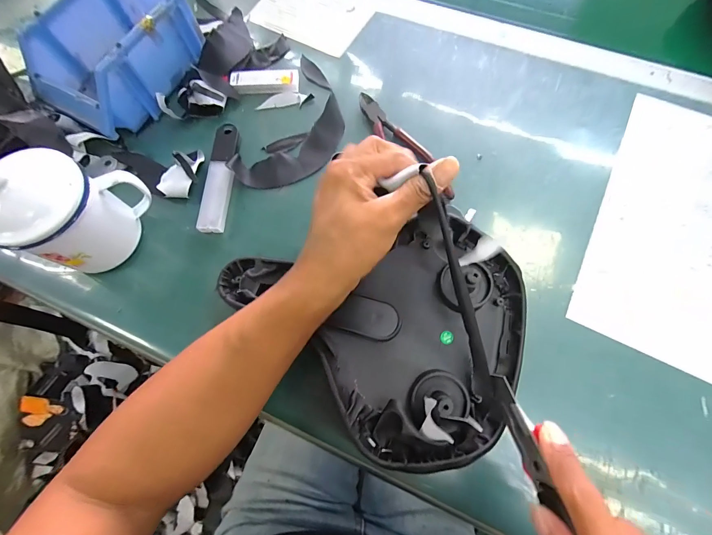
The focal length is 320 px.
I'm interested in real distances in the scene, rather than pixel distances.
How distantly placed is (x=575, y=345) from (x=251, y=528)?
0.388 metres

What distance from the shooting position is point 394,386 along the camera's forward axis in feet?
0.781

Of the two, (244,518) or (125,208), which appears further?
(244,518)

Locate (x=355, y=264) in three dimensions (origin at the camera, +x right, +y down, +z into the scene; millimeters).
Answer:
(0, -2, 195)

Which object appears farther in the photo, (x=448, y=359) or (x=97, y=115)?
(x=97, y=115)

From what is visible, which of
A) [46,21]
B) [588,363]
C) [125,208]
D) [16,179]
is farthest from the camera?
[46,21]

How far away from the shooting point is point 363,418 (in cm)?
22.6

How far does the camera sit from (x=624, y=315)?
303mm

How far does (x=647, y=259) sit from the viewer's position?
31.5 centimetres

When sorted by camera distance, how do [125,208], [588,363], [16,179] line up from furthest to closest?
[125,208] > [588,363] > [16,179]

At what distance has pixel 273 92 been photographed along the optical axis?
39.3cm

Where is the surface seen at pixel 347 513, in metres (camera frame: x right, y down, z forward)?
(-0.010, 0.292, 0.383)

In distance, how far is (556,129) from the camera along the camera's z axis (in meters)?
0.369

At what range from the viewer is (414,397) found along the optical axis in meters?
0.231

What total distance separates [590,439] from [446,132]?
12.84 inches

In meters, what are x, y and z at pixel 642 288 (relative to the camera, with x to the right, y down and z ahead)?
(0.274, 0.020, 0.310)

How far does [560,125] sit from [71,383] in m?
0.853

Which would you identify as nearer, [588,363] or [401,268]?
[401,268]

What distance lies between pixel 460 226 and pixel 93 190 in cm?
30.4

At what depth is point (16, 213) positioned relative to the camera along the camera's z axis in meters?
0.249

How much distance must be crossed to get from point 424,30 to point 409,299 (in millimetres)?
381

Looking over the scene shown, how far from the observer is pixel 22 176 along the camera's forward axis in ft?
0.783

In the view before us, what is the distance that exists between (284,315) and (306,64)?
35.4 centimetres
